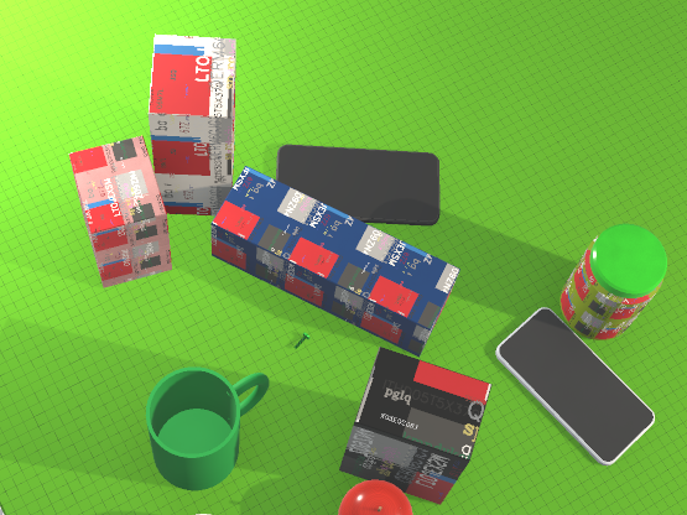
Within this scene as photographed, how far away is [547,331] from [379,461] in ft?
0.736

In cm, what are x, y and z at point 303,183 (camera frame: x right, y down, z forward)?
(-3.7, -7.0, 127.3)

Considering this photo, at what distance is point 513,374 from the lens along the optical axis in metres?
1.223

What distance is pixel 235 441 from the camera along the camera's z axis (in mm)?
1101

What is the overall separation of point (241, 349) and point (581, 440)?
314 mm

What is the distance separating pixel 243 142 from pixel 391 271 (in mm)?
220

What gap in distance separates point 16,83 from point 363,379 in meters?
0.440

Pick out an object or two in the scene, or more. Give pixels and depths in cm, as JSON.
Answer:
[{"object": "mug", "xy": [198, 425], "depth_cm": 118.1}, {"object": "box", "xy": [415, 426], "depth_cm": 103.8}, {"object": "phone", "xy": [365, 181], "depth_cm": 128.0}]

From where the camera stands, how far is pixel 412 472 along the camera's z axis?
1.110 m

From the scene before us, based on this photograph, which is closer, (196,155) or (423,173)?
(196,155)

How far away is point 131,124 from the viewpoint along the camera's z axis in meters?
1.292

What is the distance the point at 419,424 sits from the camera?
3.409ft

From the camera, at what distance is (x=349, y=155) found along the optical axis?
4.229 ft

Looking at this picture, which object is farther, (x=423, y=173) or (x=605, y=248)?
(x=423, y=173)

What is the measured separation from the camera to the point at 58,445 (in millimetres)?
1169

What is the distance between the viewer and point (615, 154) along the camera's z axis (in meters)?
1.322

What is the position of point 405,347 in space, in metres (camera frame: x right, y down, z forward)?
(0.056, 0.081, 1.219)
